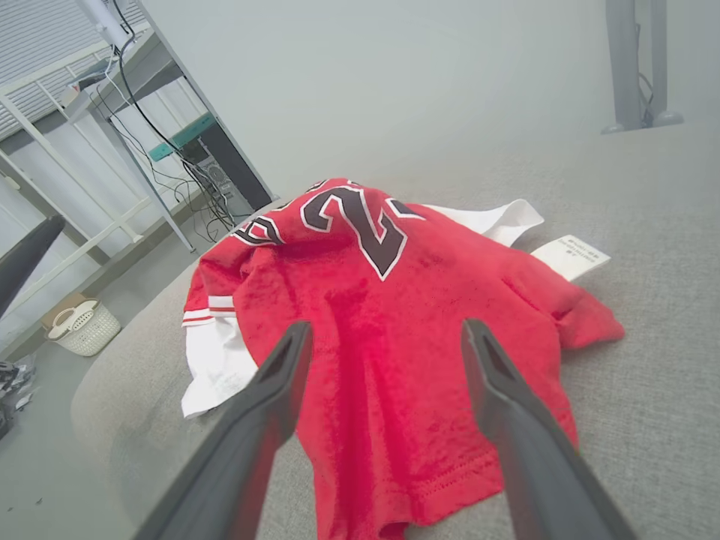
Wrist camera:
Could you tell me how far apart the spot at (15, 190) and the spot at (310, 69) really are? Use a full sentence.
Measured point to point, the spot at (15, 190) and the spot at (310, 69) are 77.9 in apart.
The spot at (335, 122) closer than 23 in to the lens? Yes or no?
no
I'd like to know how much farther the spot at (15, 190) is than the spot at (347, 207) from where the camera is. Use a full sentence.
The front-to-back separation from the spot at (347, 207) back to the spot at (15, 190) is 66.3 in.
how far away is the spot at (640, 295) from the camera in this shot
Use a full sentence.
The camera is separated from the spot at (640, 295) by 7.2 in.
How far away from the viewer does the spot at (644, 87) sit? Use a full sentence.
The spot at (644, 87) is at a depth of 20.9 in.
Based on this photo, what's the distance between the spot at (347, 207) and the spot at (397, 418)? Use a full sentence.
The vector from the spot at (347, 207) to the spot at (397, 418) has a length of 5.0 in.
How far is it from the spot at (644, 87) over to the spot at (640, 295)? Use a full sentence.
The distance from the spot at (644, 87) to the spot at (640, 295) is 21.3 in.
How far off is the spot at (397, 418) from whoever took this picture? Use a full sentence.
Seen from the camera, the spot at (397, 418) lies at a depth of 7.5 in.
